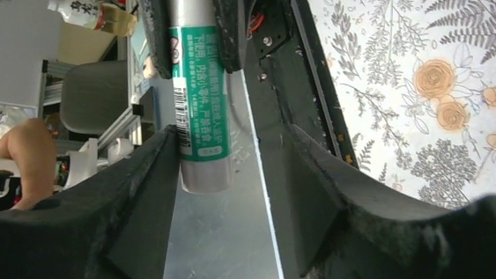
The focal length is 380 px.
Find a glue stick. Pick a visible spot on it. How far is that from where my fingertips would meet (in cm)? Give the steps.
Where the fingertips would meet: at (231, 130), depth ≈ 14.9 cm
Glue stick: at (200, 94), depth ≈ 13.1 cm
Forward = object depth - fingertip depth = 13.1 - 14.9 = -1.8 cm
Right of the fingertips ≈ -1.1 cm
Down from the fingertips ≈ -1.4 cm
Distance = √(forward² + right² + down²) = √((-1.8)² + (-1.1)² + (-1.4)²) = 2.5 cm
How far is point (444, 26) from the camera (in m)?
0.381
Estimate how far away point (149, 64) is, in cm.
89.9
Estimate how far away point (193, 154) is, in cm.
13.3
